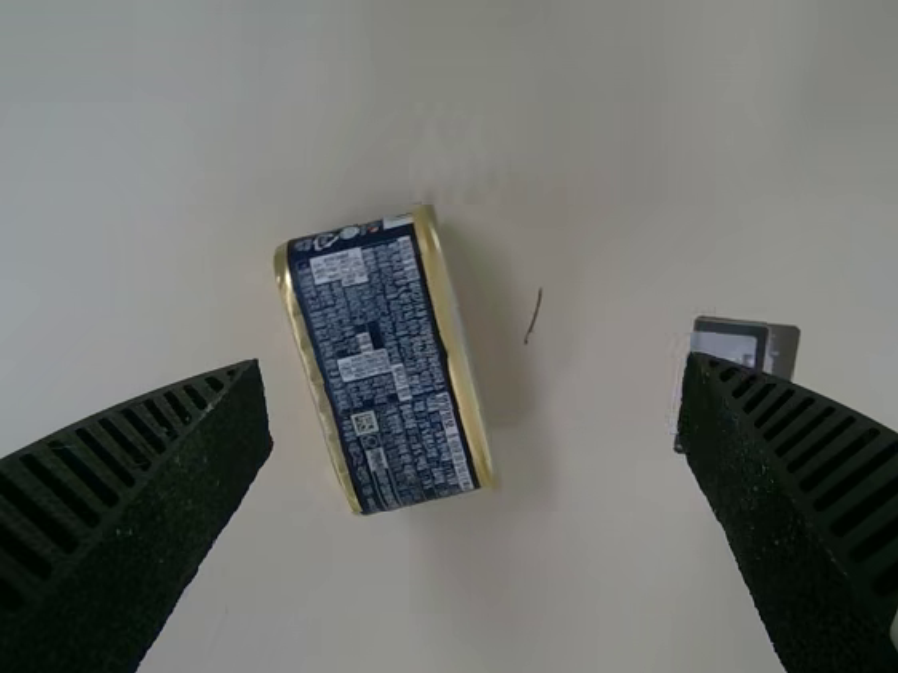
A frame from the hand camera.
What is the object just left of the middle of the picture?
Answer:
It is a dark blue package with gold edges, covered in small white print, that looks like a food tin.
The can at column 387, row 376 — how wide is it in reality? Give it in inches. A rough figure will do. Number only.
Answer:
2
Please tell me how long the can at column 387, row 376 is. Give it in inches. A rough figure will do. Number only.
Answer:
4
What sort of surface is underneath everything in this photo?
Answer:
A plain, whitish surface
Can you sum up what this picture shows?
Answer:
Two black ridged gripper fingers frame a dark blue and gold package covered in small print on a pale surface, with a partly hidden grey and black object at the right.
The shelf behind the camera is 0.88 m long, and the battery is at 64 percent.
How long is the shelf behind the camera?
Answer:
0.88 m
